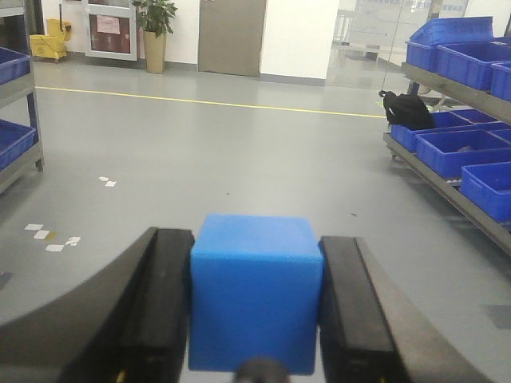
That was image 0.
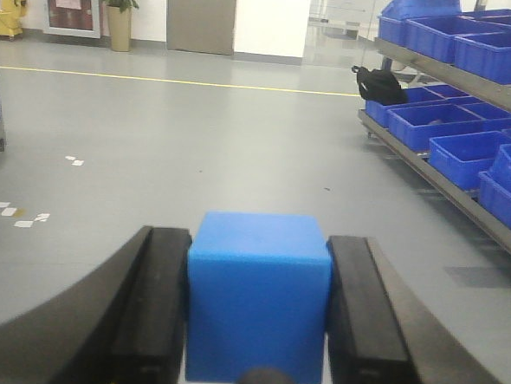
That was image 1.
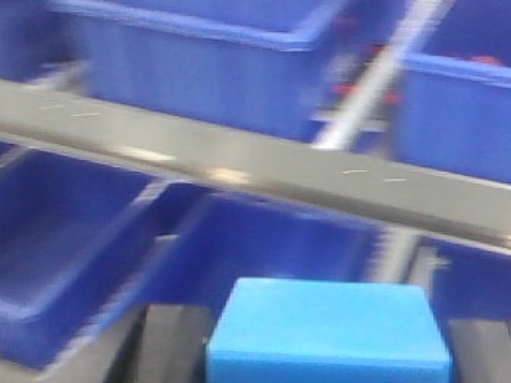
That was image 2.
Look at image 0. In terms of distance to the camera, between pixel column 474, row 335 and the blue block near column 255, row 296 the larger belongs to pixel column 474, row 335.
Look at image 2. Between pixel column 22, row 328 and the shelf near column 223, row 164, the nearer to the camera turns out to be the shelf near column 223, row 164.
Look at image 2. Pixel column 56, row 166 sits 1.76 m from the camera.
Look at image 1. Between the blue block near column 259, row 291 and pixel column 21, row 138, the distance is 2.84 m.
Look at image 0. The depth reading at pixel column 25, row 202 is 1.99 m.
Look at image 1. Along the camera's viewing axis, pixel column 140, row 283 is 0.10 m out.
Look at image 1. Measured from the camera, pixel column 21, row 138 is 2.55 m away.
